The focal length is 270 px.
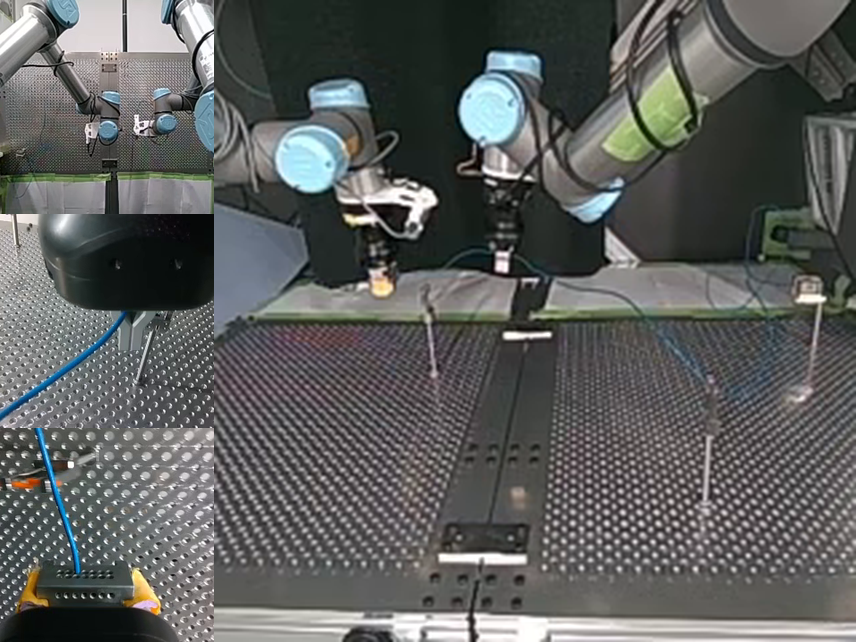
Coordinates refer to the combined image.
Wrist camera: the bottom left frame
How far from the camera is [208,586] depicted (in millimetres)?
334

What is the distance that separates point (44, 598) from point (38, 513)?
0.244 metres

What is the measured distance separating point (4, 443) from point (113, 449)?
0.131 metres

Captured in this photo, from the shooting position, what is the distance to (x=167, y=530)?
31.8 cm

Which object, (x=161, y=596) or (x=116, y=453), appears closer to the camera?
(x=116, y=453)

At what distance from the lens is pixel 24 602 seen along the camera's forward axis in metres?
0.110

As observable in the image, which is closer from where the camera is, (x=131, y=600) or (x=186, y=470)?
(x=131, y=600)

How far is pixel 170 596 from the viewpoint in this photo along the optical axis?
348mm

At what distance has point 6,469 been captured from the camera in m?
0.325

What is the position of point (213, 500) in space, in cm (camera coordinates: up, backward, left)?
(3.6, -29.7, -11.1)

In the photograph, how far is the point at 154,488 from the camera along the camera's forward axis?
30.3 centimetres

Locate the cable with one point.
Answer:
(63, 508)

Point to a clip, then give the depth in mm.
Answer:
[37,478], 157 mm

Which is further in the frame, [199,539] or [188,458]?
[199,539]

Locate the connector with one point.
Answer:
(84, 582)

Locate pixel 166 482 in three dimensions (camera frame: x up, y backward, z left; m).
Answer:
(0.057, -0.298, -0.063)

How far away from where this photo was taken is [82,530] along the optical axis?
1.109 ft

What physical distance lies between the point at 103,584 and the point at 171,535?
8.73 inches

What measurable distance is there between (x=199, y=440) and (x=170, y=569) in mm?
146

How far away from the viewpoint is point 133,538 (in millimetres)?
329
